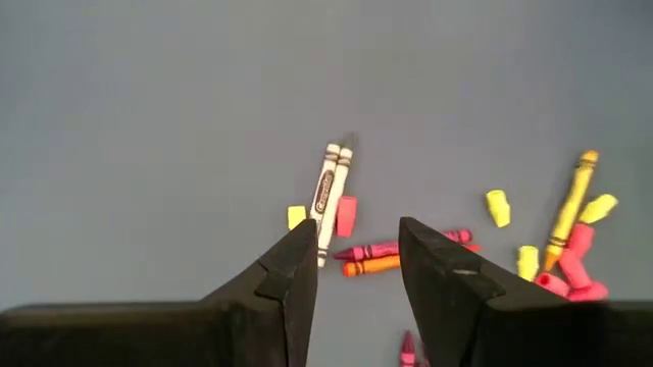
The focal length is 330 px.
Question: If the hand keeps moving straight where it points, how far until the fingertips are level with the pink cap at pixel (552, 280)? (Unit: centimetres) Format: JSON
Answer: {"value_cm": 8.4}

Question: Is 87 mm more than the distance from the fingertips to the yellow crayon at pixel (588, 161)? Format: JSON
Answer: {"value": false}

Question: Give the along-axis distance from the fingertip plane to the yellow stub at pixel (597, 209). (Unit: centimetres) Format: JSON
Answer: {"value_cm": 11.0}

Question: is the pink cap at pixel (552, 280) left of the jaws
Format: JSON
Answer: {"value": false}

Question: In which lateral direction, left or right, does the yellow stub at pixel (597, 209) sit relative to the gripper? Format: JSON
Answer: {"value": "right"}

